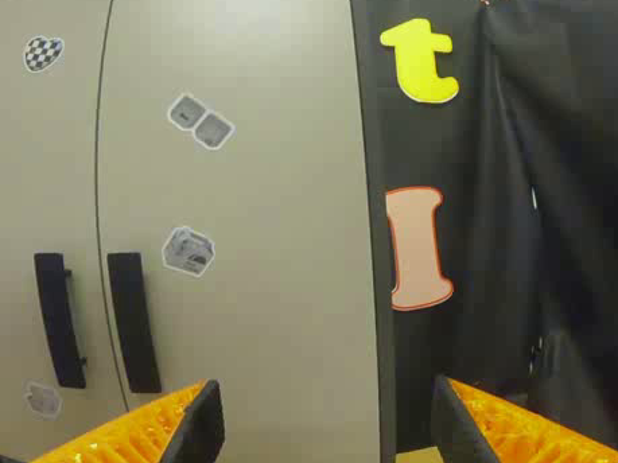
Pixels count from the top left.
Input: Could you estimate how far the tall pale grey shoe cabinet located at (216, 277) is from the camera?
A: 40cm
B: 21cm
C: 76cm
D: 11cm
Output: A
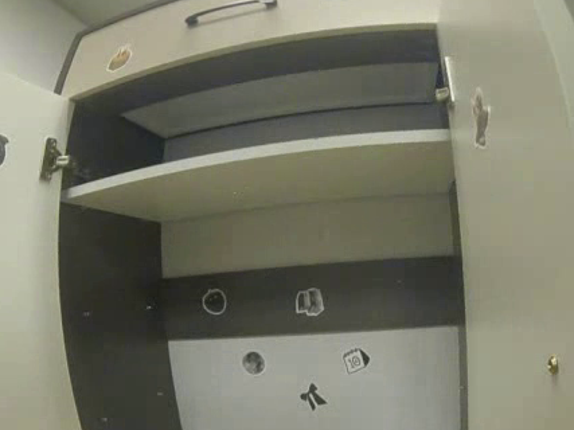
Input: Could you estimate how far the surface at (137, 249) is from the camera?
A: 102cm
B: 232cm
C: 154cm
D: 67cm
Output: D
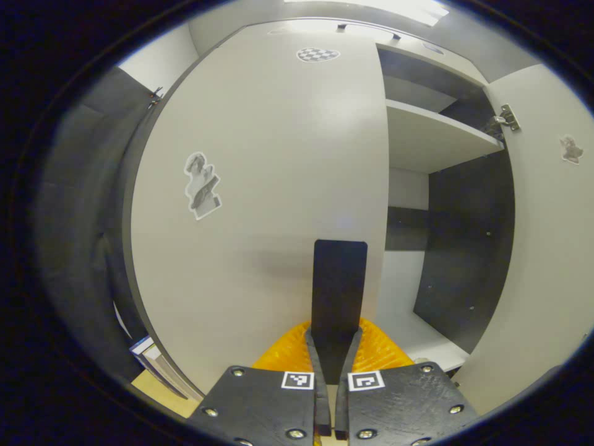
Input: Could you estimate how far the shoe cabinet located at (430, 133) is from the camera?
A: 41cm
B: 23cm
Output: B
